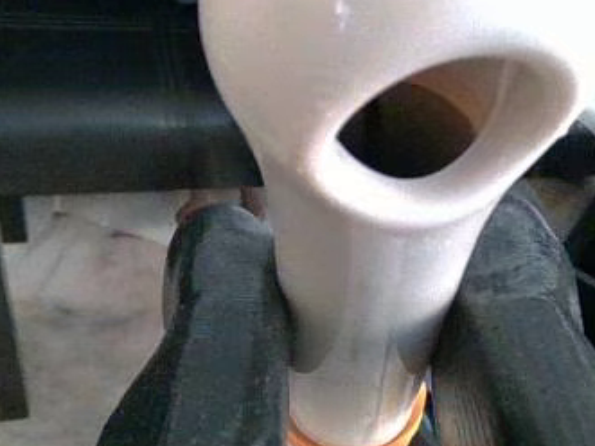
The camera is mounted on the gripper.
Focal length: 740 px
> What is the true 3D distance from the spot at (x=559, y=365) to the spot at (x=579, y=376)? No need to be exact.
2mm
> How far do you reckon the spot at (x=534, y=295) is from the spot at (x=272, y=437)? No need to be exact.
Estimated: 32mm.
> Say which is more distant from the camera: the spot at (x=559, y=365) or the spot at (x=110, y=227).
It would be the spot at (x=110, y=227).
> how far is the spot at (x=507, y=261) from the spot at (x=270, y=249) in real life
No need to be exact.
The distance is about 28mm.
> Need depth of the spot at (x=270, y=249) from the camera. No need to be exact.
It's roughly 89mm from the lens.
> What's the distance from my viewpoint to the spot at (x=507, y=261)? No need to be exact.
It's 83mm away.
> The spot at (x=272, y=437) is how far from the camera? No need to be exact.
Depth: 63mm.
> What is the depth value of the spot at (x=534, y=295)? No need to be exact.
Its depth is about 77mm.
